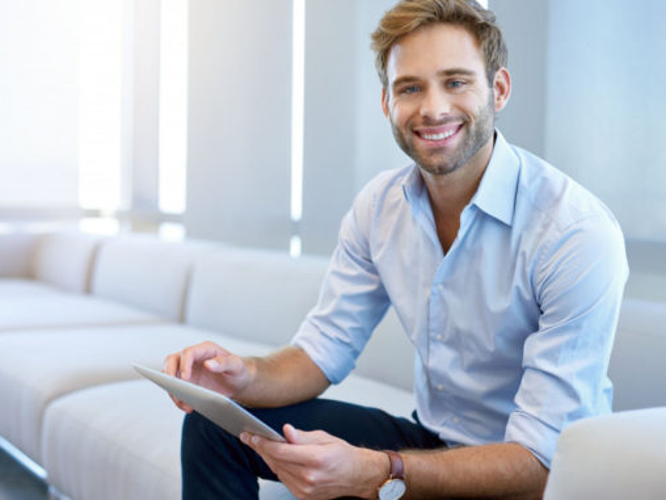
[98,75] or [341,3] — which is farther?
[98,75]

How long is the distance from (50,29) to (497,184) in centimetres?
450

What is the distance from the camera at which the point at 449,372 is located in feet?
4.60

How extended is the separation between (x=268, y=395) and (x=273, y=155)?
210 centimetres

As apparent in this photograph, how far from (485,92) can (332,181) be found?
1.69m

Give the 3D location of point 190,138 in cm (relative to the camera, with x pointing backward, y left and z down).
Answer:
(-397, 69, -54)

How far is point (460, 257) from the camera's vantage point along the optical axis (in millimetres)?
1374

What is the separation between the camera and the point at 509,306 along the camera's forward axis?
4.28 feet

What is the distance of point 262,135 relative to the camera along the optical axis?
137 inches

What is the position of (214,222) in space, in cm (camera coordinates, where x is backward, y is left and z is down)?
(-382, 56, -13)

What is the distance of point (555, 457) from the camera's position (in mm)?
939

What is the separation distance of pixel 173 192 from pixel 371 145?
2.01m

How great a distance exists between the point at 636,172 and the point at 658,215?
4.4 inches

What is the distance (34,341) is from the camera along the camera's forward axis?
2525mm

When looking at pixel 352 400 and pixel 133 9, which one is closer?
pixel 352 400

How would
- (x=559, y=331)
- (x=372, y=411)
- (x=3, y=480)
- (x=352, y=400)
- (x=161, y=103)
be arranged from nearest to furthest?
(x=559, y=331) → (x=372, y=411) → (x=352, y=400) → (x=3, y=480) → (x=161, y=103)

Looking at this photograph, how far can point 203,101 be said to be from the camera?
3.87 metres

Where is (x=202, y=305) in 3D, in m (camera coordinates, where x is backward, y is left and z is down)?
(-2.85, 0.46, 0.19)

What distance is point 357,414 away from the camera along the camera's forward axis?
1.44 m

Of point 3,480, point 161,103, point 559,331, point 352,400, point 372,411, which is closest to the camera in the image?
point 559,331

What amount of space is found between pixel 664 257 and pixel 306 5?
1836 millimetres

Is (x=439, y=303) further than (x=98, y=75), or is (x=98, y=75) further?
(x=98, y=75)

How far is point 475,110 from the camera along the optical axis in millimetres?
1349
